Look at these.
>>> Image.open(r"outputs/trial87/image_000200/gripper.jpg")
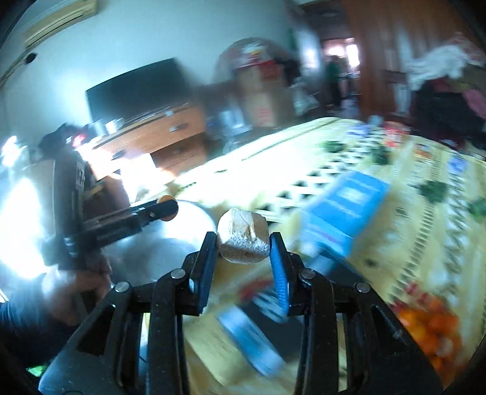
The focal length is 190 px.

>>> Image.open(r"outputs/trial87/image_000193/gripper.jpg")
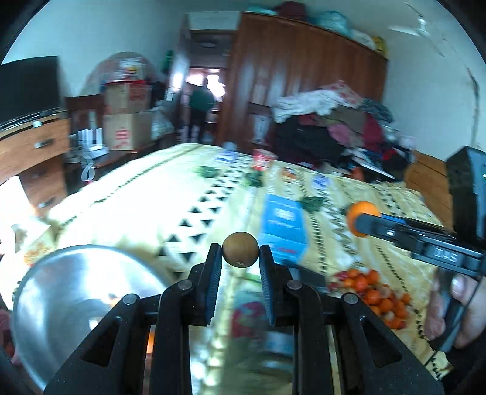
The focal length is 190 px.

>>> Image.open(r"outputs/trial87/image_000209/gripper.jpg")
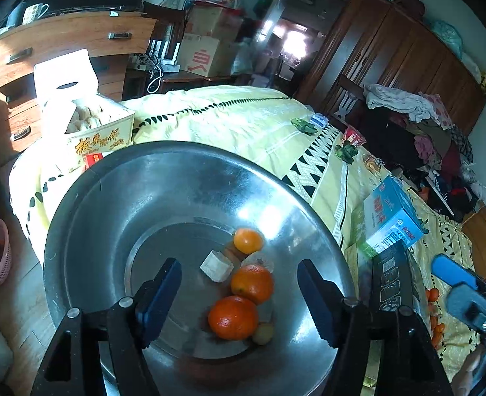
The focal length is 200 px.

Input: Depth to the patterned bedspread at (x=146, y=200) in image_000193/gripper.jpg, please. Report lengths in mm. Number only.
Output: 556
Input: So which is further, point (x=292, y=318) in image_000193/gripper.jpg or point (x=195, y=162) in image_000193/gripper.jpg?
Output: point (x=195, y=162) in image_000193/gripper.jpg
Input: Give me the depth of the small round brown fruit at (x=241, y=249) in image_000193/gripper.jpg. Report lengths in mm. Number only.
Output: 115
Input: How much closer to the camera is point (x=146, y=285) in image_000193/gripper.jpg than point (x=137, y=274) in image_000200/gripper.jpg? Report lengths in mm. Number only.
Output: 121
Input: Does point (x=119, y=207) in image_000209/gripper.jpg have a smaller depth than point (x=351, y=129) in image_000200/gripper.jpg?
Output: Yep.
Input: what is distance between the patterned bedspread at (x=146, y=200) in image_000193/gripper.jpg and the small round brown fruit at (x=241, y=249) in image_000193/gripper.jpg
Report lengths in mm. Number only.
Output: 544
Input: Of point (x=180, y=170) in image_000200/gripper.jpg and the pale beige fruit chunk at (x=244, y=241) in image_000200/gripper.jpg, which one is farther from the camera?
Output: point (x=180, y=170) in image_000200/gripper.jpg
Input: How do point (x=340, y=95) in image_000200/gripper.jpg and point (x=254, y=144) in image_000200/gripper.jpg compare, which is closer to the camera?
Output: point (x=254, y=144) in image_000200/gripper.jpg
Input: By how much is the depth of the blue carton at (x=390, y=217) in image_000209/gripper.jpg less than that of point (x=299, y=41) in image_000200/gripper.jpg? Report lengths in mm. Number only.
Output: 1338
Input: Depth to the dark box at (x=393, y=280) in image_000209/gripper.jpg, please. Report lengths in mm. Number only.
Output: 229
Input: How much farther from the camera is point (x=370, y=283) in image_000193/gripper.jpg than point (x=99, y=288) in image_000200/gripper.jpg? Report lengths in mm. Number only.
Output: 216
